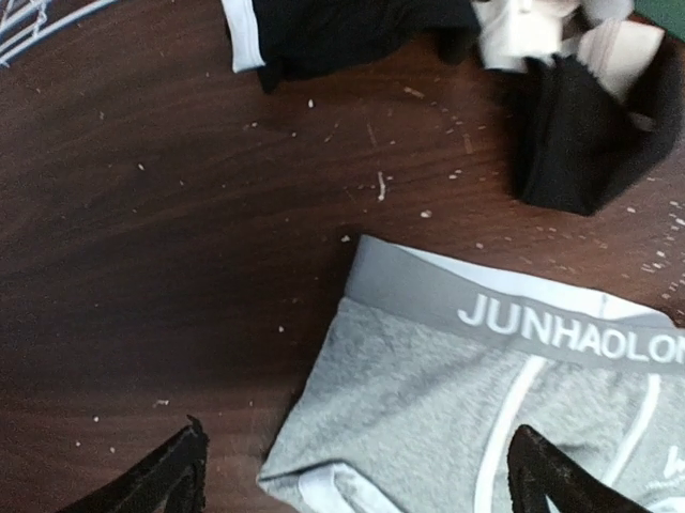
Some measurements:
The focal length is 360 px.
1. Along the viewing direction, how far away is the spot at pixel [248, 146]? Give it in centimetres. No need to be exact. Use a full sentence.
In camera coordinates, the spot at pixel [248, 146] has a depth of 19 cm.
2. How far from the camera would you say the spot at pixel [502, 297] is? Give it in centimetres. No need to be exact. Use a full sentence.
The range from the camera to the spot at pixel [502, 297] is 19 cm.
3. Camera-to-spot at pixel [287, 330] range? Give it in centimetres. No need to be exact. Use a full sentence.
From the lens, the spot at pixel [287, 330] is about 18 cm away.
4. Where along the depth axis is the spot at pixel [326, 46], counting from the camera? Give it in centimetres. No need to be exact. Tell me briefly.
The spot at pixel [326, 46] sits 16 cm from the camera.
